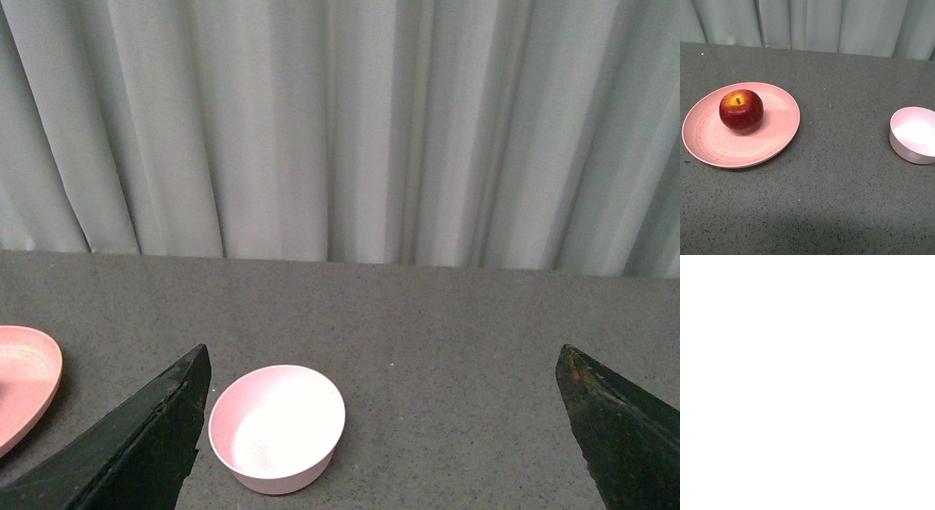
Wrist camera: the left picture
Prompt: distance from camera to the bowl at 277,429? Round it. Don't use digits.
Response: forty-two centimetres

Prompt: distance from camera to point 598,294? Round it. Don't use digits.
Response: sixty-two centimetres

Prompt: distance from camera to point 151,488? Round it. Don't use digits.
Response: eight centimetres

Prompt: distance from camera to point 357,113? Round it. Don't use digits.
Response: fifty-nine centimetres

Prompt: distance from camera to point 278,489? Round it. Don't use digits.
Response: thirty-five centimetres

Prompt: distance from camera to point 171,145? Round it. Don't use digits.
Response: sixty centimetres

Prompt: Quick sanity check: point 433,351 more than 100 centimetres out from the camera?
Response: nope

